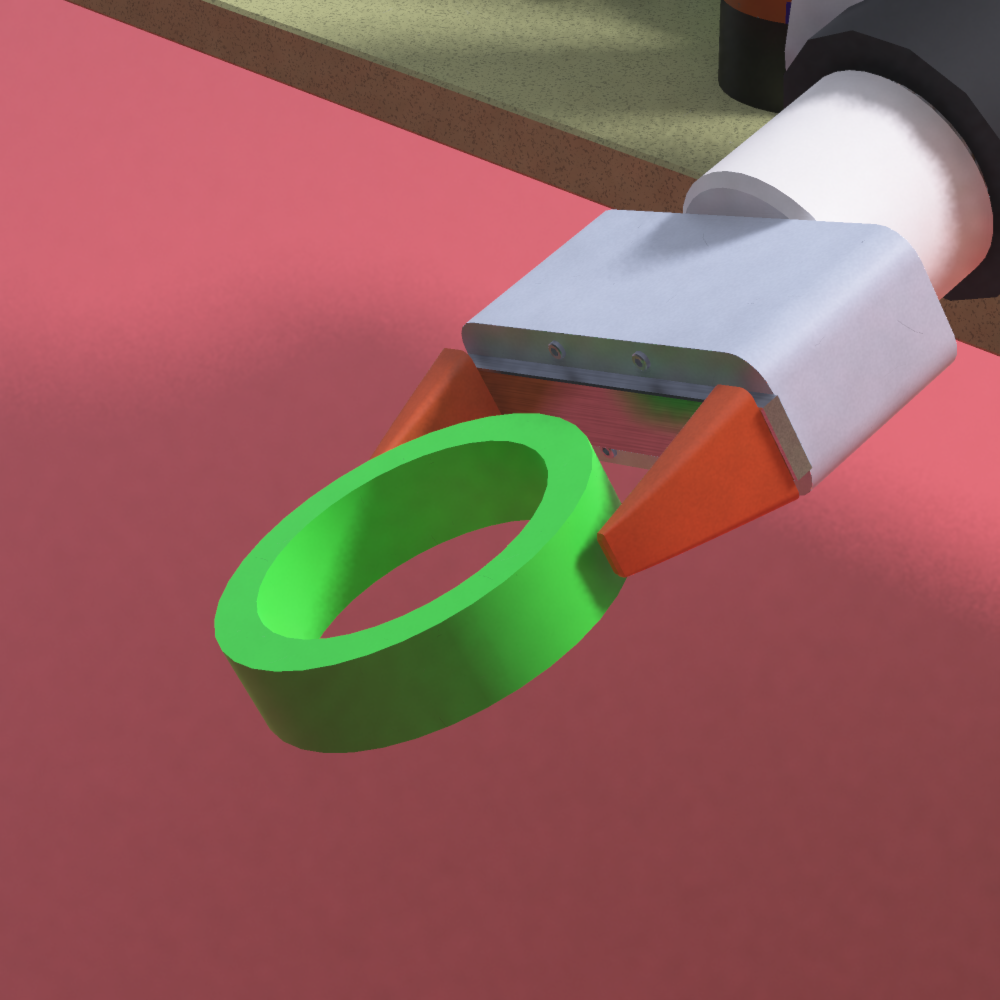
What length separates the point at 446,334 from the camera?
2.56 metres

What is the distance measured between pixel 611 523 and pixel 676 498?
0.02 metres

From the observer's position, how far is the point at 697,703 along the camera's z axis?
6.579 ft

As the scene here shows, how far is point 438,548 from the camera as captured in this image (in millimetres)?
2209

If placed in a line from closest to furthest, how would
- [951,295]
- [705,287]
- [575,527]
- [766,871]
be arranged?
[575,527], [705,287], [951,295], [766,871]

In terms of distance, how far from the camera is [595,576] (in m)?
0.62

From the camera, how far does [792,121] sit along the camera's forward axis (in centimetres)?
69.5

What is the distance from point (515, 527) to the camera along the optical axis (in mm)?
2239

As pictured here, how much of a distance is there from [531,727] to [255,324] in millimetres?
735

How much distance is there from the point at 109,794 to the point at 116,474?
1.560 ft

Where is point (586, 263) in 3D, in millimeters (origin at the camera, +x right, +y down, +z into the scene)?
(22, -61, 709)

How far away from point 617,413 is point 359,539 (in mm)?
71

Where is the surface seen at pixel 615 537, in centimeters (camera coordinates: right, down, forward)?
(2.6, 0.8, 61.4)

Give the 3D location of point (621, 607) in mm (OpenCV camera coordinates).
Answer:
(94, 83, 2126)

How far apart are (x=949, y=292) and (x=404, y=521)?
166 millimetres

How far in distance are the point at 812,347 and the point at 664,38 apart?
651 millimetres

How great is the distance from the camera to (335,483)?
686 millimetres

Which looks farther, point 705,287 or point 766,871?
point 766,871

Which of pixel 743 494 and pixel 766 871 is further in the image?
pixel 766 871

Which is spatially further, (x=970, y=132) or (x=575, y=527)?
(x=970, y=132)

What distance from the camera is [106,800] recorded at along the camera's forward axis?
1.90 m

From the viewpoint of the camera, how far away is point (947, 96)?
27.13 inches

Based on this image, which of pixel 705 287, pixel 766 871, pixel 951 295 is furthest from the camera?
pixel 766 871
